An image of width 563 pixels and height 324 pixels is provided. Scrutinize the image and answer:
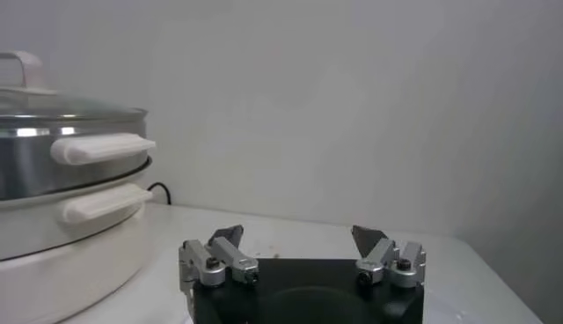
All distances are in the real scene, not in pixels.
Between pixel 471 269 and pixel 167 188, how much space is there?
1.992 ft

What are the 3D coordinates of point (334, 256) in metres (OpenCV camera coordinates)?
(0.082, 0.153, 0.472)

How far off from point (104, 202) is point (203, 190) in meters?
0.35

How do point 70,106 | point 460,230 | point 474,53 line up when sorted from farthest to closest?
point 460,230 → point 474,53 → point 70,106

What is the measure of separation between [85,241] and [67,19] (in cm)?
57.0

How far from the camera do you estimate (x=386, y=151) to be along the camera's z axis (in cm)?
55.0

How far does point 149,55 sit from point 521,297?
90.4 centimetres

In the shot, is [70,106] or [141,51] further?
[141,51]

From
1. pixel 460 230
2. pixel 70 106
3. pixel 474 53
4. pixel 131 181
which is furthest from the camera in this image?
pixel 460 230

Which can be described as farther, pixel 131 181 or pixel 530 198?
pixel 530 198

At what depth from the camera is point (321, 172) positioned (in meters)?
0.58

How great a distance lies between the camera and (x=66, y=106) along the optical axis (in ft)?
0.94

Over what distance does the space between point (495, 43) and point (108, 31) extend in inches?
29.31

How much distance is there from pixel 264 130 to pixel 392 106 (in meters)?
0.25

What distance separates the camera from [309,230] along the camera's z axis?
56.2cm

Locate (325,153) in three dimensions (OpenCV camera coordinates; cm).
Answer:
(8.1, -1.9, 57.1)

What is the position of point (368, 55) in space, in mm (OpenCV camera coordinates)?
(151, -194, 519)

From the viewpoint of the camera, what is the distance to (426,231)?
22.49 inches

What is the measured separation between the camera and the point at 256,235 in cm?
53.1

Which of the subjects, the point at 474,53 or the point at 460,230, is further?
the point at 460,230

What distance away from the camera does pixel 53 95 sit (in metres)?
0.32

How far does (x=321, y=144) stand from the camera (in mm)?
569

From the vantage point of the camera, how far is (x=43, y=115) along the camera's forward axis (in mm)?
254
